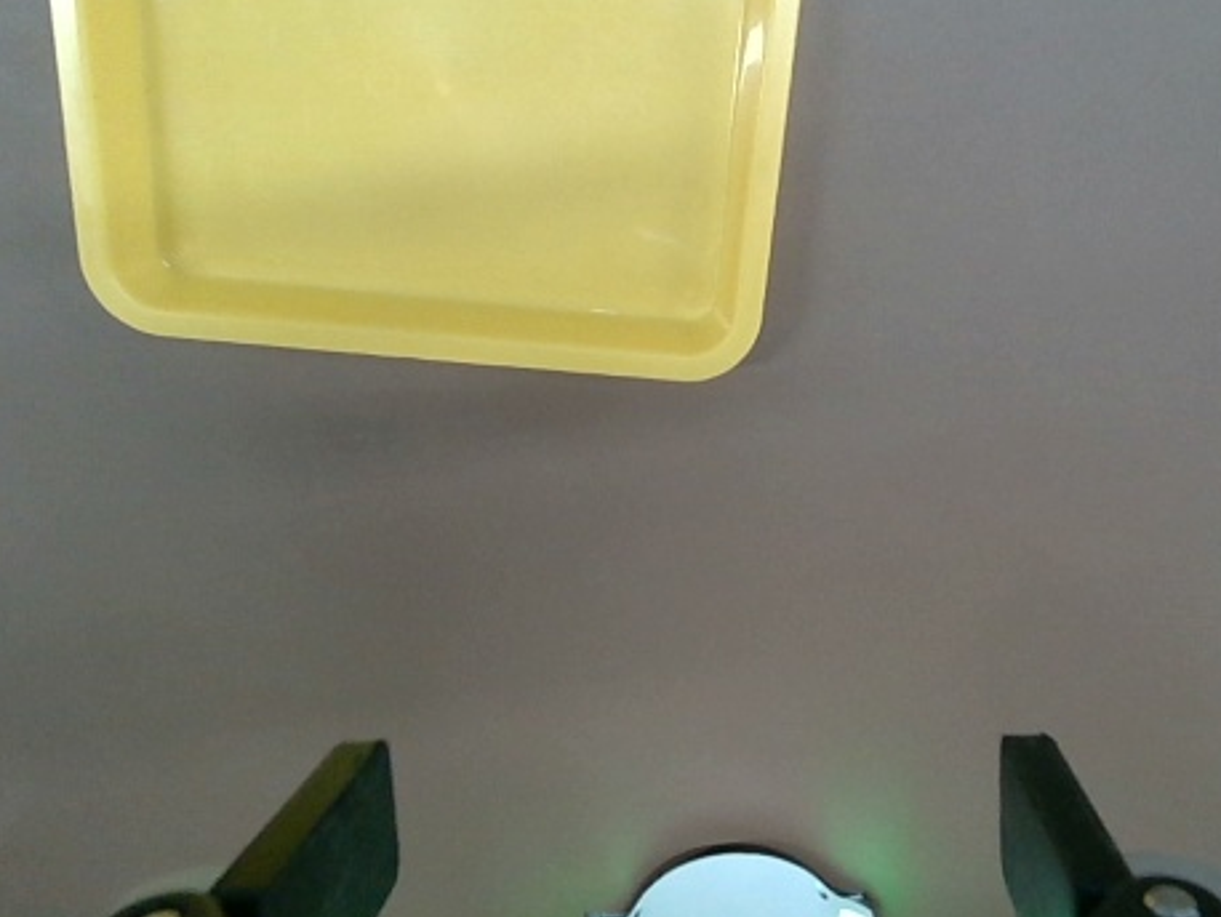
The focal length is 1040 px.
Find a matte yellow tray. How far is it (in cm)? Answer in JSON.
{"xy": [425, 54], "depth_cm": 50.0}
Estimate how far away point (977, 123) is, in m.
0.524
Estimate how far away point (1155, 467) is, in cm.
59.6
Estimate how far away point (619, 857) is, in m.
0.673
